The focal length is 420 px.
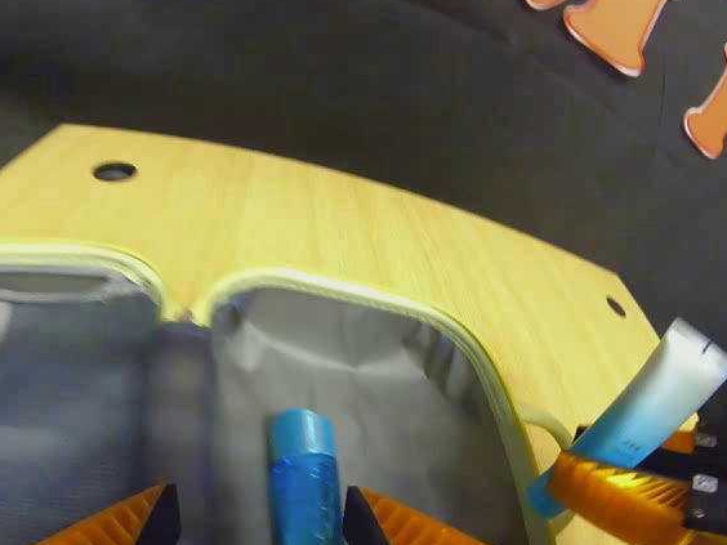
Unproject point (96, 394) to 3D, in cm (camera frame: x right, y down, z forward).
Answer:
(-16.2, 8.4, 20.3)

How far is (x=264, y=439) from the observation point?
0.805ft

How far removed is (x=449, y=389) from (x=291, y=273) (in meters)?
0.168

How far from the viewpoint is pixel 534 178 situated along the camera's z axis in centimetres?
65.3

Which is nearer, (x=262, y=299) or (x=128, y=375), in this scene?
(x=128, y=375)

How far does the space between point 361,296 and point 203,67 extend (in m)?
0.420

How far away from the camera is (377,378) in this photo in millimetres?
332

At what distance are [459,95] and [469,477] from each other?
526mm

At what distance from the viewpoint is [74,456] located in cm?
17.0

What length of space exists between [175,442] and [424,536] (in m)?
0.130

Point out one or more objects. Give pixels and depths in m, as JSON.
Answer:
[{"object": "blue bottle", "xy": [306, 504], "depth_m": 0.198}, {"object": "open suitcase", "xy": [343, 293], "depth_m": 0.311}]

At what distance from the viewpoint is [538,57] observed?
0.475m

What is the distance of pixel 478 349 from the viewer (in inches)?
12.24

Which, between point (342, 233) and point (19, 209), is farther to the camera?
point (342, 233)

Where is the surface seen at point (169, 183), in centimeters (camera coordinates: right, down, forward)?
(-24.1, -13.7, 47.7)

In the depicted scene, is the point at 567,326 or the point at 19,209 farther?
the point at 567,326

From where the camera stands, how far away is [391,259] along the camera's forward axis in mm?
511

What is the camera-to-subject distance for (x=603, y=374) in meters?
0.513
